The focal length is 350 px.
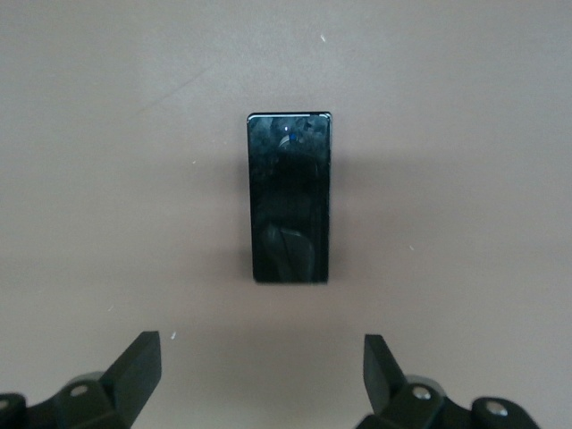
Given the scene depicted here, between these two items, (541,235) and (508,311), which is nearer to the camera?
(541,235)

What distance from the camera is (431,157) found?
1.016ft

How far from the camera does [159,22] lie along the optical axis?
282mm

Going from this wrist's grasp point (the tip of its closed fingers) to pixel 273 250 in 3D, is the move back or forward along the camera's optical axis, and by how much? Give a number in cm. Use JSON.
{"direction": "forward", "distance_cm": 15.9}

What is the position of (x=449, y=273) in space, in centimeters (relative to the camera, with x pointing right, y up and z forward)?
(15.8, -5.6, 33.8)

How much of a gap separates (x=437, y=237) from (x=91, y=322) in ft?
1.178

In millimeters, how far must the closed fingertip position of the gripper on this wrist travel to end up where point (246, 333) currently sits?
207

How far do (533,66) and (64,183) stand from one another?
0.425 meters

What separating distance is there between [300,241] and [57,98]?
0.247m

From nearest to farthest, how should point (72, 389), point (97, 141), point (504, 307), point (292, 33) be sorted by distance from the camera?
1. point (72, 389)
2. point (292, 33)
3. point (97, 141)
4. point (504, 307)

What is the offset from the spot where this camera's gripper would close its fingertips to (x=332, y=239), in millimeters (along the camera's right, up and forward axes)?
(53, 37, 167)

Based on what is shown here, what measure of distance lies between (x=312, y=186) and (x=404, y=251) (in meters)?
0.113

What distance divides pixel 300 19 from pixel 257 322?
0.928 ft

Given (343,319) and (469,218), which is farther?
(343,319)

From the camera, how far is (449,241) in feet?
1.083

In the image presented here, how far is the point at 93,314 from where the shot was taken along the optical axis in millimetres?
353

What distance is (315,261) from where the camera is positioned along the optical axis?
1.059 ft

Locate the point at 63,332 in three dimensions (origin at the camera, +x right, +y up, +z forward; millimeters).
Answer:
(-236, -122, 359)

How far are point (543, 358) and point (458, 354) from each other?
0.091m

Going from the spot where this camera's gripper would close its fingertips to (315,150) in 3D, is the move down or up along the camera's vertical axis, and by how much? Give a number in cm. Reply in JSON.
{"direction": "up", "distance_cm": 11.5}

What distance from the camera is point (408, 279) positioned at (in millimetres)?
341

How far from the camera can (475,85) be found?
11.51 inches

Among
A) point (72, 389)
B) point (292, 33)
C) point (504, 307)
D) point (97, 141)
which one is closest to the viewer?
point (72, 389)

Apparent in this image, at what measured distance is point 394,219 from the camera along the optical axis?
32.6cm

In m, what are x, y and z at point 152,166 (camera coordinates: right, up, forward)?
(-0.124, 0.045, 0.314)

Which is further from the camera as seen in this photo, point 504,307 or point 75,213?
point 504,307

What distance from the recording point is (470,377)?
1.211 ft
